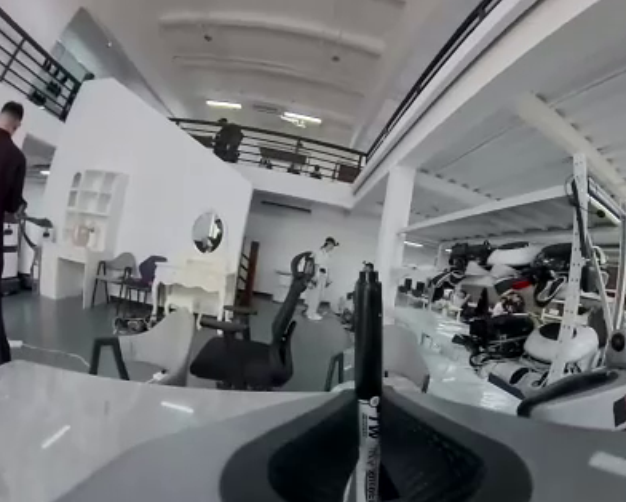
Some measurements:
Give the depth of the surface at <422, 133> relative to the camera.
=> It's about 6.8 feet away.
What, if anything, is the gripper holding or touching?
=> Apparently a black and white marker
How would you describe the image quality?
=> Wide-angle distortion, muted colours, slightly soft
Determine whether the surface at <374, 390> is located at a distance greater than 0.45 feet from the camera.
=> no
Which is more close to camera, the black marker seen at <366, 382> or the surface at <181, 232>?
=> The black marker seen at <366, 382> is nearer the lens.
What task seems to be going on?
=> A marker is apparently being held upright or moved above a pale tabletop.
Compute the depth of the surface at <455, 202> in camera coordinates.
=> It's about 11.4 feet away.
